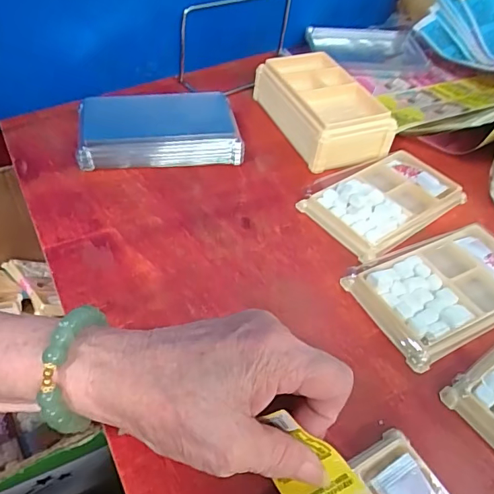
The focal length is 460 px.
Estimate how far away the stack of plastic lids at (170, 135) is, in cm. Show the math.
Edges: (78, 134), (238, 129)
True size ≈ 14.5 cm
Size in the image = √((238 − 78)² + (134 − 129)²) = 160 px
Depth = focal length × true size / size in the image = 460 × 14.5 / 160 = 41.7 cm
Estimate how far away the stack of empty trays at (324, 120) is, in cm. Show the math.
Edges: (282, 57), (365, 162)
True size ≈ 13.3 cm
Size in the image = √((365 − 282)² + (162 − 57)²) = 134 px
Depth = focal length × true size / size in the image = 460 × 13.3 / 134 = 45.7 cm
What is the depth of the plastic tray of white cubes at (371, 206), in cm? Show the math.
Edges: (296, 207), (465, 195)
True size ≈ 14.4 cm
Size in the image = √((465 − 296)² + (207 − 195)²) = 169 px
Depth = focal length × true size / size in the image = 460 × 14.4 / 169 = 39.2 cm
